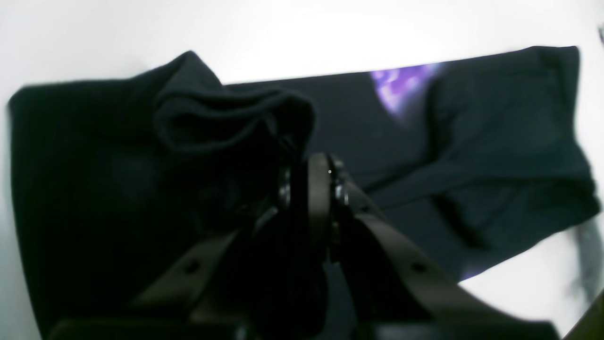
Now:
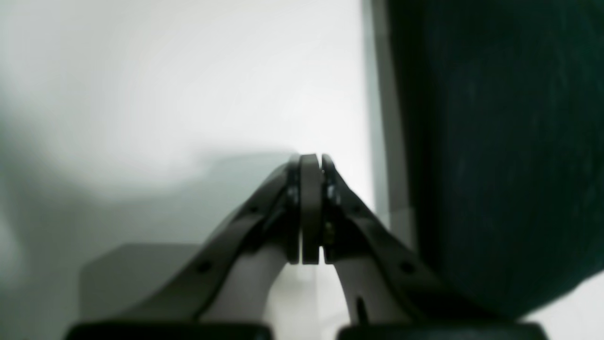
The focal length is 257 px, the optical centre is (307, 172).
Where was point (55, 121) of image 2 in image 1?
out of view
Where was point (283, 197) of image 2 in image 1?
on the gripper
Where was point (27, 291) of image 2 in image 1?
out of view
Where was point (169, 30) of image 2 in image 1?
out of view
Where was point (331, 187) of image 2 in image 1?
on the gripper
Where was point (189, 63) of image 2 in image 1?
out of view
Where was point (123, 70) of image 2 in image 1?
out of view
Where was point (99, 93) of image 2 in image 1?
out of view
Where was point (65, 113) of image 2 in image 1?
out of view
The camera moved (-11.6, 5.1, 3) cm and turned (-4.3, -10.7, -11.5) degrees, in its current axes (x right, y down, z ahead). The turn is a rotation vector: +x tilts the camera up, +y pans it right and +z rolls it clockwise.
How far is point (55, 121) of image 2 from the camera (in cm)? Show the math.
In image 1: out of view, so can't triangulate
Estimated depth ≈ 11.2 cm
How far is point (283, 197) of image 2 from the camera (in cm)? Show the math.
In image 1: it moves with the camera, so can't triangulate
Estimated depth ≈ 9.0 cm
